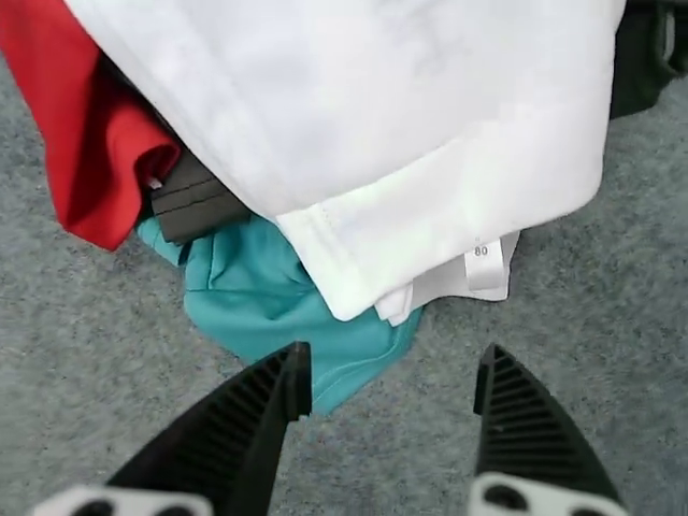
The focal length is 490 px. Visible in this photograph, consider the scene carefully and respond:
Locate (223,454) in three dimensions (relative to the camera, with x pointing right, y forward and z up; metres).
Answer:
(-0.019, 0.087, -0.035)

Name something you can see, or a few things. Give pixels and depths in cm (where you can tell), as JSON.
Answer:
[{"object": "big white cotton shirt", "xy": [376, 118]}, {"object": "teal shirt", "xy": [280, 313], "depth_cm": 22.4}, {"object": "red shirt", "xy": [87, 152], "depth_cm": 17.6}, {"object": "dark cloth", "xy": [188, 204], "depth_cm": 19.1}]

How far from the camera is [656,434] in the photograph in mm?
261

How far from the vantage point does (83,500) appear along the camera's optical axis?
0.075 metres

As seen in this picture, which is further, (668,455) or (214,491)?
(668,455)

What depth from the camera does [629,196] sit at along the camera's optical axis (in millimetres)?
227

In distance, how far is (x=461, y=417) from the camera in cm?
25.7

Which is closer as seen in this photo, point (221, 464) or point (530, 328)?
point (221, 464)

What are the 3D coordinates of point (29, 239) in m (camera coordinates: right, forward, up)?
(-0.142, 0.230, 0.007)

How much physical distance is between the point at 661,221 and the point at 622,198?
0.075 ft

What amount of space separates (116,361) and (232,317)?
0.073 m

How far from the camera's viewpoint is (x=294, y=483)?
0.267 m

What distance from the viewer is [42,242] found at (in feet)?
0.755

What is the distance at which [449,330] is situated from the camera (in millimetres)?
245

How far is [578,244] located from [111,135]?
0.677 feet

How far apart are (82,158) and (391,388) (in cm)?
17.6

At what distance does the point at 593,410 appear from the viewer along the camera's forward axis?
0.256 metres

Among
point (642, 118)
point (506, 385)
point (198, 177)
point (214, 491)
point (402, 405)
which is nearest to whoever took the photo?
point (214, 491)
